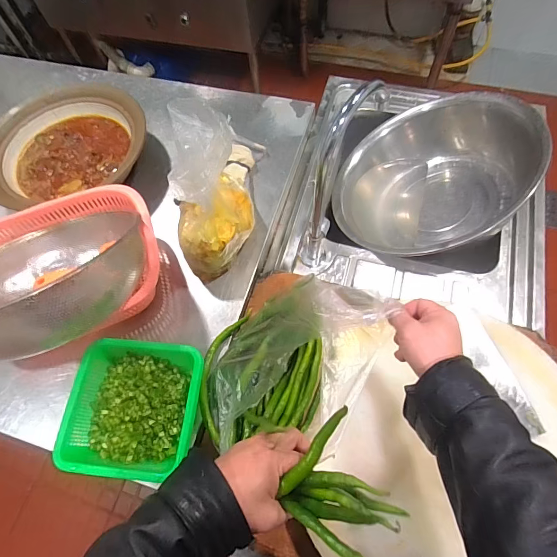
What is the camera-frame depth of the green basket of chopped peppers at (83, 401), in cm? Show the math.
Edges: (62, 416), (199, 415)
True span across the line of sight ≈ 19.3 cm
Span in the image = √((199 − 62)² + (416 − 415)²) = 137 px
Focal length ≈ 370 px
Distance from the camera = focal length × true span ÷ span in the image = 370 × 19.3 ÷ 137 = 52.1 cm
